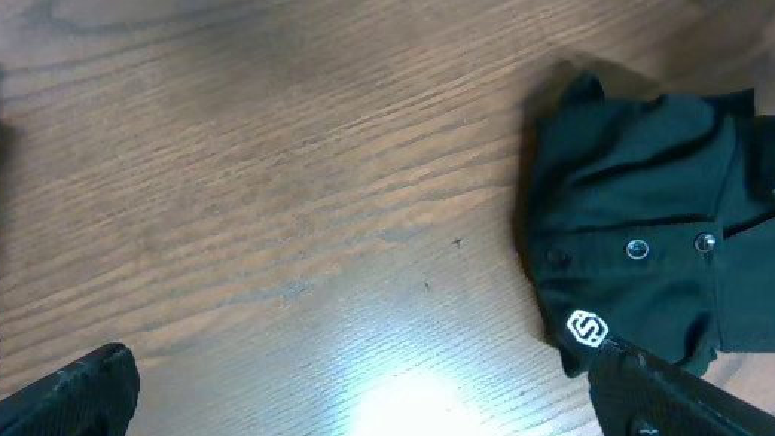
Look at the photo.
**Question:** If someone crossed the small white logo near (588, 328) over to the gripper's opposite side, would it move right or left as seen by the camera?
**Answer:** left

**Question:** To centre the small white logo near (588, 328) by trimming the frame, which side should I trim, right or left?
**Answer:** left

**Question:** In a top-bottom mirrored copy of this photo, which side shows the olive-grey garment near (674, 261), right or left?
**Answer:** right

